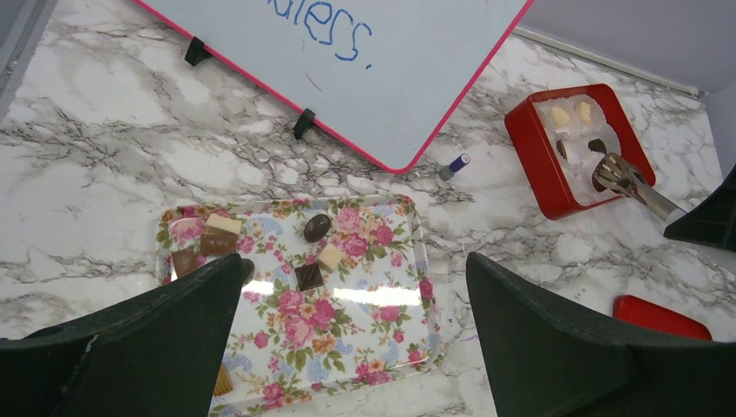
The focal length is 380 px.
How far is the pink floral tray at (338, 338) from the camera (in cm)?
40.9
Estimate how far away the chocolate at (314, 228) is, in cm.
42.9
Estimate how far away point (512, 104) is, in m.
0.606
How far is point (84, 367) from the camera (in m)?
0.066
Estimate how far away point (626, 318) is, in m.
0.548
